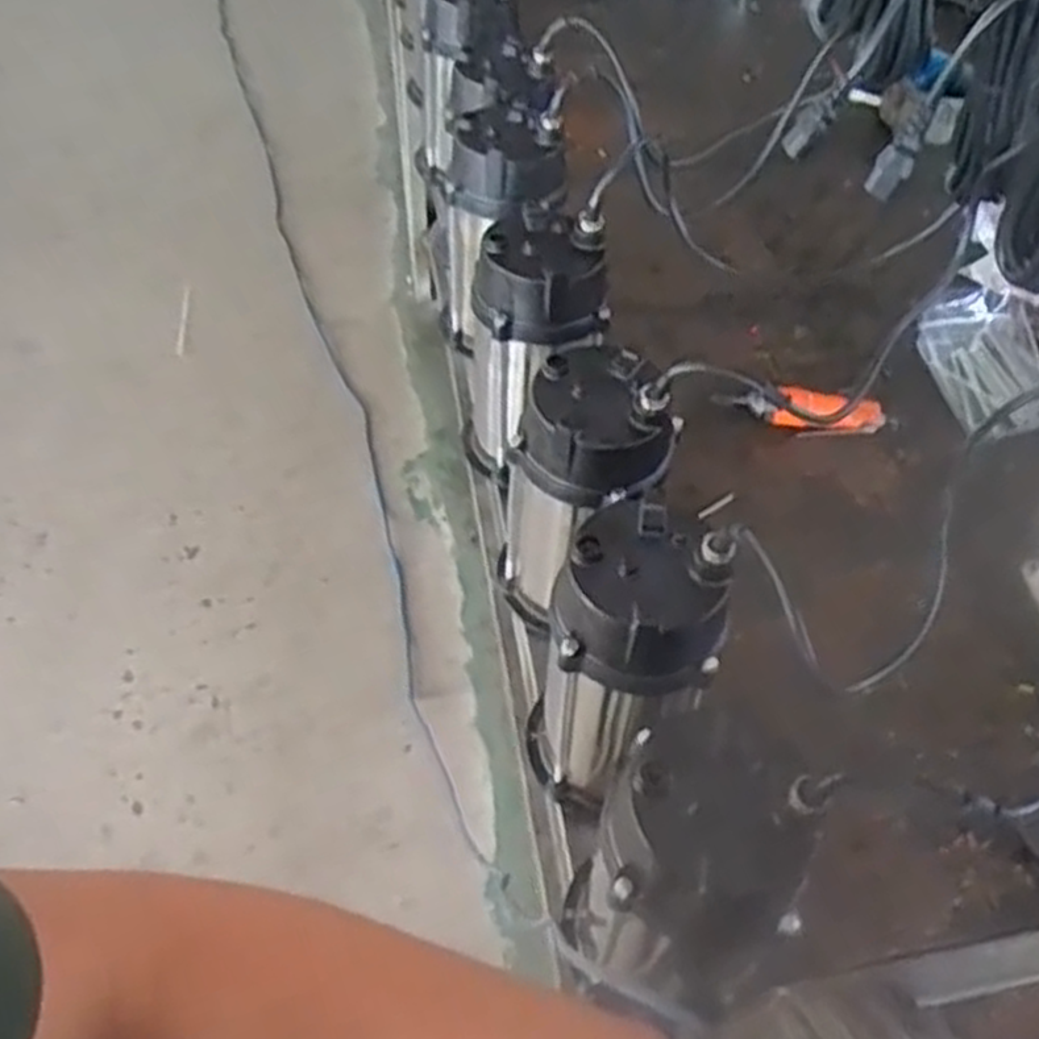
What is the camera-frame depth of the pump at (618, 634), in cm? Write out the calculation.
Opposite edges: (662, 505), (584, 805)
Actual size across the view ≈ 22.5 cm
Size in the image = √((662 - 584)² + (805 - 505)²) = 310 px
Focal length ≈ 1010 px
Depth = focal length × actual size / size in the image = 1010 × 22.5 / 310 = 73.3 cm
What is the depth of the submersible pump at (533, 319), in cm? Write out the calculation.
Opposite edges: (509, 218), (502, 473)
Actual size across the view ≈ 24.2 cm
Size in the image = √((509 - 502)² + (473 - 218)²) = 255 px
Depth = focal length × actual size / size in the image = 1010 × 24.2 / 255 = 95.9 cm
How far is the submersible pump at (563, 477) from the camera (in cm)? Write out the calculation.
Opposite edges: (609, 343), (534, 626)
Actual size across the view ≈ 24.7 cm
Size in the image = √((609 - 534)² + (626 - 343)²) = 293 px
Depth = focal length × actual size / size in the image = 1010 × 24.7 / 293 = 85.1 cm
